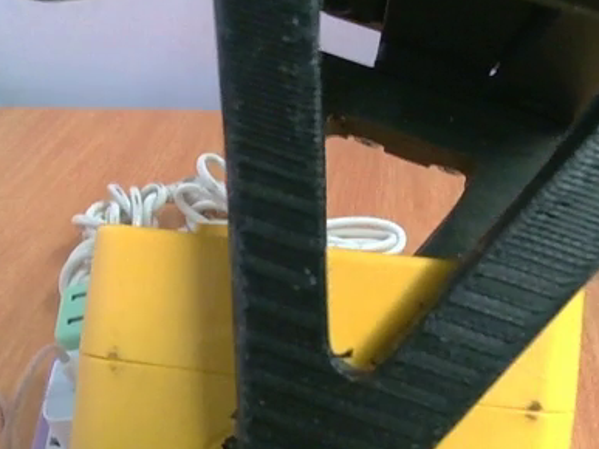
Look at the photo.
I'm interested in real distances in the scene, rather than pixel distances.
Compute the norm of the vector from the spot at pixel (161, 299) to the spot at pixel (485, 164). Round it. 3 in
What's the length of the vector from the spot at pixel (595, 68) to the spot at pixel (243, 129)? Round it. 3 in
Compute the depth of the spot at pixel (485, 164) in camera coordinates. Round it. 5 in
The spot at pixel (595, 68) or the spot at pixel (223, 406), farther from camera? the spot at pixel (595, 68)
